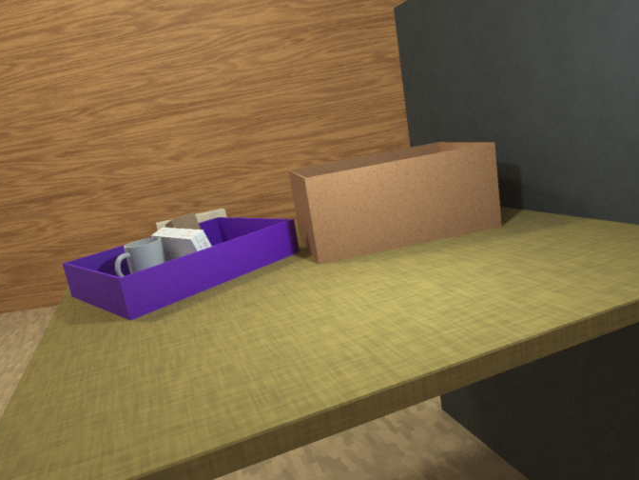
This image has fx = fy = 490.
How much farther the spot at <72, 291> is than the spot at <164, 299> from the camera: 15.4 centimeters.
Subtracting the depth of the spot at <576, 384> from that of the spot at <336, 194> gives -16.3 centimeters.
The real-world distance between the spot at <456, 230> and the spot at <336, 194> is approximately 25.9 centimeters.
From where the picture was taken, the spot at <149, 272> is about 82.5 centimeters away.
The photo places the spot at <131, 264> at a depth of 98.0 centimeters.
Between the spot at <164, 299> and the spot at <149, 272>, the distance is 5.6 centimeters.
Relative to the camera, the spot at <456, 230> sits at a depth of 99.0 centimeters.
